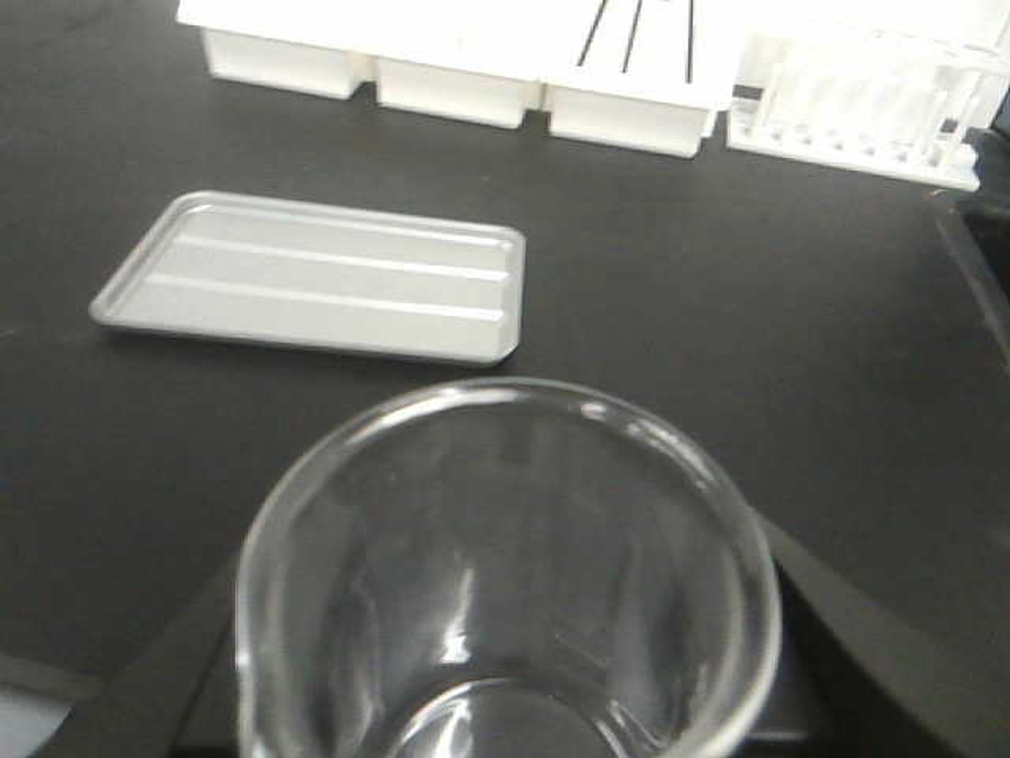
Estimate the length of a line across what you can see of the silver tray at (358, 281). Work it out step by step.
True span: about 23.7 cm
Edge pixels: (126, 256), (521, 299)
Span in the image = sqrt((521 - 126)^2 + (299 - 256)^2) = 397 px
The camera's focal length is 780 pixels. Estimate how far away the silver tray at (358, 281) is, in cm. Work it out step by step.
Depth = focal length * true span / span in the image = 780 * 23.7 / 397 = 46.6 cm
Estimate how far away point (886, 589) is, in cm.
34.9
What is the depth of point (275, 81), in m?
0.712
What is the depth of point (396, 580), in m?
0.114
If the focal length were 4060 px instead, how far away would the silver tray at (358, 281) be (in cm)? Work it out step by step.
Depth = focal length * true span / span in the image = 4060 * 23.7 / 397 = 242.4 cm
